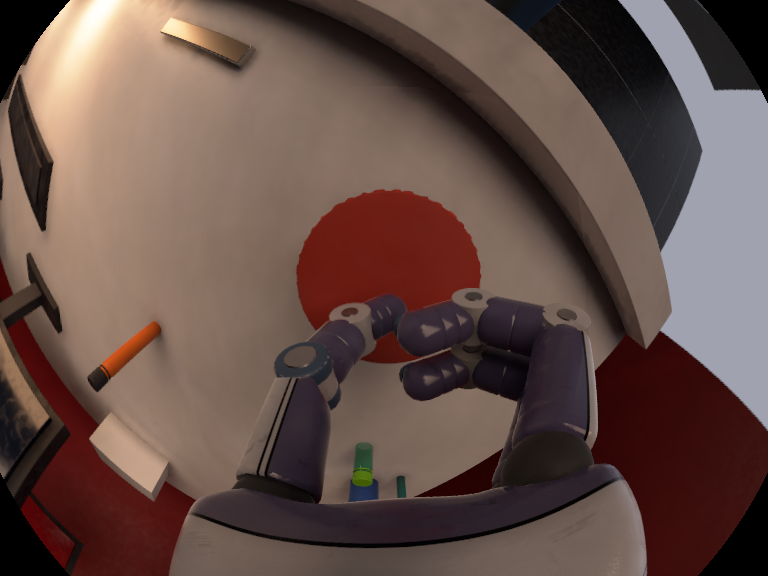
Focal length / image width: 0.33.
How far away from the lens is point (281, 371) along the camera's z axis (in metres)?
0.07

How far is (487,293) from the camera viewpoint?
8.9cm

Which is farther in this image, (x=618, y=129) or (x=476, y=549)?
(x=618, y=129)

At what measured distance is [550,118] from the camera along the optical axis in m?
0.14

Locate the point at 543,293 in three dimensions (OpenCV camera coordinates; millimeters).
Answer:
(181, 6, 253)

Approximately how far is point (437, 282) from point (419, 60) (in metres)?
0.19

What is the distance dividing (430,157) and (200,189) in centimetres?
23.2

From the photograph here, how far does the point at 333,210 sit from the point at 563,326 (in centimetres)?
12.8

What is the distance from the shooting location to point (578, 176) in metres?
0.16

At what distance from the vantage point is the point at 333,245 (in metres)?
0.15

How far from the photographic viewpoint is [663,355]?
2.432 ft

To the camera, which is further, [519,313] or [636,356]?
[636,356]

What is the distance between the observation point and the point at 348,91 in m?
0.18

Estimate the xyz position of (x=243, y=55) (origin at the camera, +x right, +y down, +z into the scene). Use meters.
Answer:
(-0.134, -0.223, 0.146)

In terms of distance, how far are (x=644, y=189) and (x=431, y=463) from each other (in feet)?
7.16

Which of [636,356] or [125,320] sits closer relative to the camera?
[125,320]

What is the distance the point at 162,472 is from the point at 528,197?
3.310 feet

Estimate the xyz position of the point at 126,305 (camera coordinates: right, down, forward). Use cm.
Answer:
(-40.0, 2.7, 25.4)

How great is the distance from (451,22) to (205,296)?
0.36 meters

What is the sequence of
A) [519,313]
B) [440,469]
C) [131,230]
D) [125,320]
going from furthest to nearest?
[440,469]
[125,320]
[131,230]
[519,313]

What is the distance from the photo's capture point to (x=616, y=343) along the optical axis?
0.29 meters

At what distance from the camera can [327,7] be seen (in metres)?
0.13

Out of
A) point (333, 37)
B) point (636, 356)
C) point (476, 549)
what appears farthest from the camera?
point (636, 356)
